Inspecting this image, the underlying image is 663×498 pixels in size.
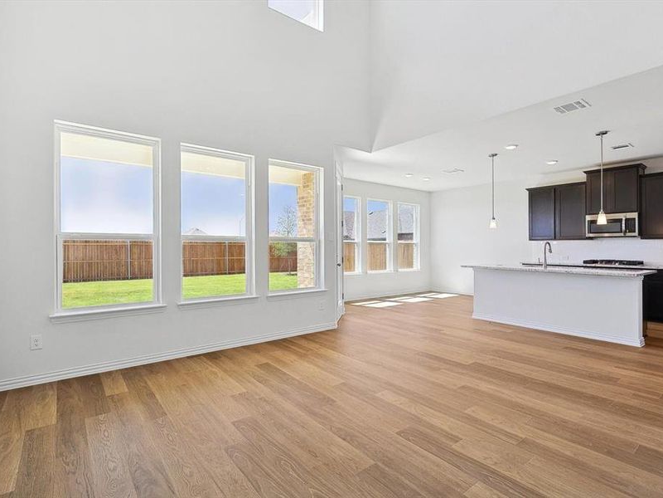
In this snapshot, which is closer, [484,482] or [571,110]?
[484,482]

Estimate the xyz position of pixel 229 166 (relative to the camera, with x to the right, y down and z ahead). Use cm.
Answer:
(-127, -104, 454)

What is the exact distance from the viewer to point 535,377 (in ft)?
10.7

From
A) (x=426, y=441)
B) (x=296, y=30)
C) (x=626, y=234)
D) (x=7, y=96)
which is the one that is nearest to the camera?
(x=426, y=441)

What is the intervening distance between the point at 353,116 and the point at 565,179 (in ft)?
15.5

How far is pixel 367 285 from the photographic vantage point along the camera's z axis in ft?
27.3

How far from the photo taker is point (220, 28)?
168 inches

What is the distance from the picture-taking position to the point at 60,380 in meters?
3.35

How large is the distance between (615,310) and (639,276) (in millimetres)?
510

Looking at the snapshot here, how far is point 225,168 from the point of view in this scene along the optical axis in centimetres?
450

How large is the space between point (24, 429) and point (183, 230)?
2.25 metres

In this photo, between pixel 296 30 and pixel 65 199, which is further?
pixel 296 30

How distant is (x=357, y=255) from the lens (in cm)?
817

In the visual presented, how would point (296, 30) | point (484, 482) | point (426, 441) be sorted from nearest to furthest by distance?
point (484, 482)
point (426, 441)
point (296, 30)

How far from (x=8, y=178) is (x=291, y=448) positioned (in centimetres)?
329

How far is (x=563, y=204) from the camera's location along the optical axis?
6.83 metres

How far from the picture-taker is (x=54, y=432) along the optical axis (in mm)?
2401

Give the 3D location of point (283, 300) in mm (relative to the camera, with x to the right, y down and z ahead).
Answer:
(-654, 706, 4875)

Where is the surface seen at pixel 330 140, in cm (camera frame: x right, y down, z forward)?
(-1, -160, 528)

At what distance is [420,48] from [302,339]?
4262mm

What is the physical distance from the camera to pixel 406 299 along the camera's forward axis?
817 centimetres

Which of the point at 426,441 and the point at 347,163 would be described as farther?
the point at 347,163

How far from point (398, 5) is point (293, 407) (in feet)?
17.8
